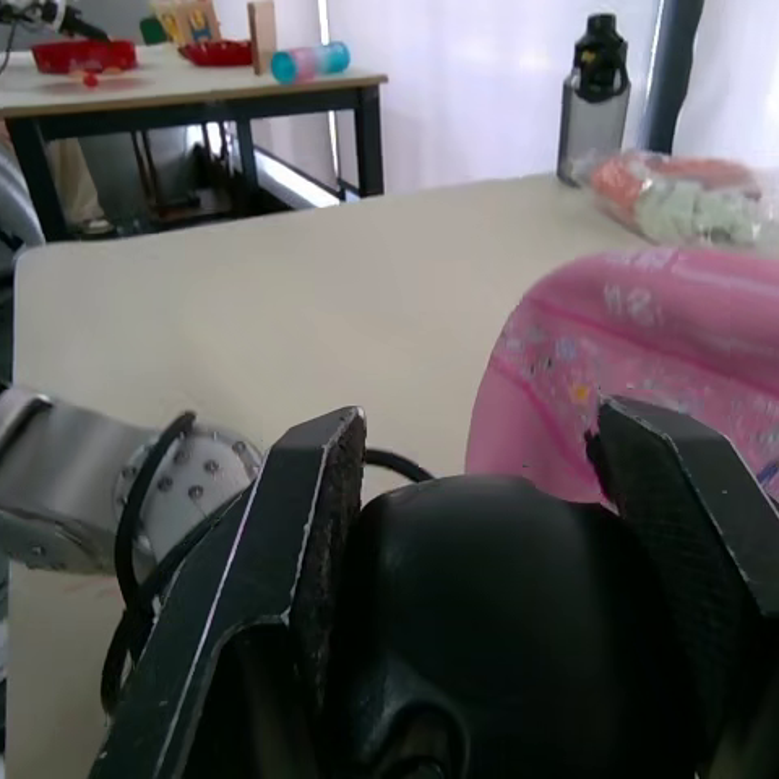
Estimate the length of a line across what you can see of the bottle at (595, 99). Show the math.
Actual size ≈ 8.2 cm
Edges: (564, 97), (627, 102)
Size in the image = √((627 − 564)² + (102 − 97)²) = 63 px
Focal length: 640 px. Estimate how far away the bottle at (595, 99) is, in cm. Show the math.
Distance = focal length × actual size ÷ size in the image = 640 × 8.2 ÷ 63 = 83.3 cm
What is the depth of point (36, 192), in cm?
130.4
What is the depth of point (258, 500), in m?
0.069
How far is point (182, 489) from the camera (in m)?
0.245
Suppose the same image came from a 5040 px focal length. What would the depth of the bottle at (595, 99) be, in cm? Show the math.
Distance = focal length × actual size ÷ size in the image = 5040 × 8.2 ÷ 63 = 656.0 cm
